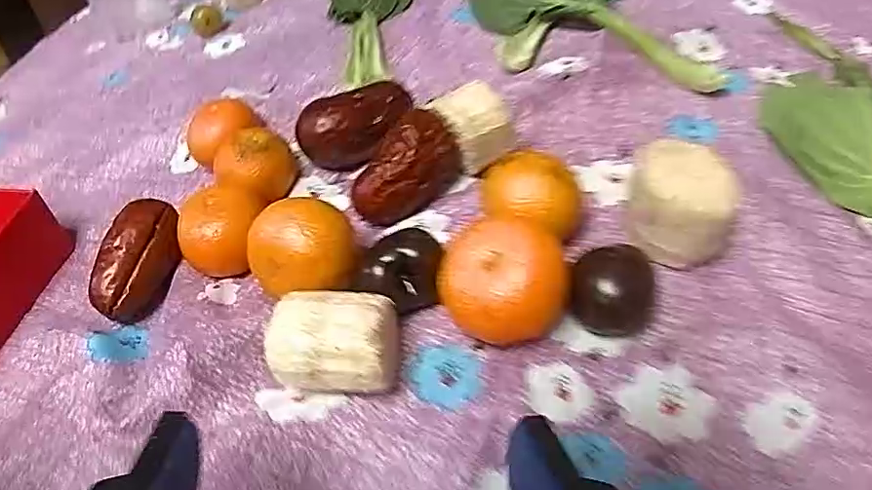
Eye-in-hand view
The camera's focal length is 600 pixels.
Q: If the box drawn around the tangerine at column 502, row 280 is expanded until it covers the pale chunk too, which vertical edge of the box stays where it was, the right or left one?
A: right
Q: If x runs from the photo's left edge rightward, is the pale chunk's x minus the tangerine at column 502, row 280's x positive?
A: no
